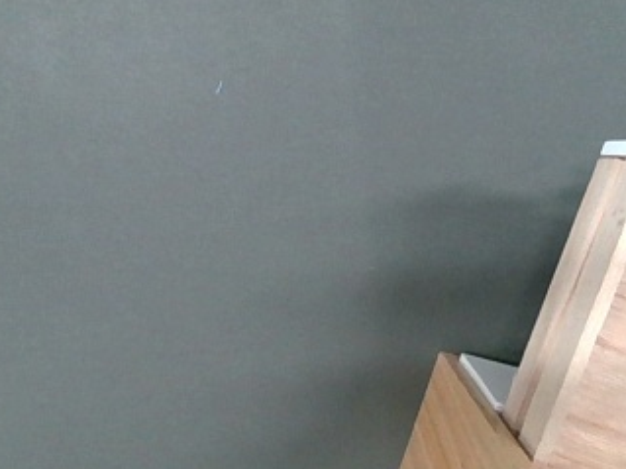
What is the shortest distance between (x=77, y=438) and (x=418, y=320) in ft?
0.917

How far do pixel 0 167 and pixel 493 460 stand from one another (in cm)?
38.9

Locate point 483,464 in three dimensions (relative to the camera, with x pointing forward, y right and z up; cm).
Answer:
(42.7, 9.7, -13.0)

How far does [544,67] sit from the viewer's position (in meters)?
0.548

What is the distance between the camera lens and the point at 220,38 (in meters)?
0.535

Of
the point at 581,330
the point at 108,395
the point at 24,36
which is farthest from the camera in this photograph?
the point at 108,395

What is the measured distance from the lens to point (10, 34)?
52.9cm

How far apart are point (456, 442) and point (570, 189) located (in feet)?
0.680

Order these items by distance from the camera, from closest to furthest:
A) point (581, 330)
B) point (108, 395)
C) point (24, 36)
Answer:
point (581, 330), point (24, 36), point (108, 395)

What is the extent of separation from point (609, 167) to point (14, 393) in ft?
1.474

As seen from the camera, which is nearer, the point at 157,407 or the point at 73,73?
the point at 73,73

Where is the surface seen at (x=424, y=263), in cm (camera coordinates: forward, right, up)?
(56.8, 8.3, -2.2)

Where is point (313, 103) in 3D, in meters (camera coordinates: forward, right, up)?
(0.545, 0.000, 0.093)

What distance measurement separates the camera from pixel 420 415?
57.8cm

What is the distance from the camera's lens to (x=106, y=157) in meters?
0.546

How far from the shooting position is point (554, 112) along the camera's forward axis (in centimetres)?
55.3

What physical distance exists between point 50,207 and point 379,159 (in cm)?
24.1

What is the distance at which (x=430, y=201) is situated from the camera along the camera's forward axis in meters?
0.560

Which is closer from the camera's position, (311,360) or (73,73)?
(73,73)

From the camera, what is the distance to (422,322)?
1.887ft

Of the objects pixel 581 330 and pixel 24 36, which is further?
pixel 24 36

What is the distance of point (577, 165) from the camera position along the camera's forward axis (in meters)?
0.560

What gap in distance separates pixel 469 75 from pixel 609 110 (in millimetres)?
105
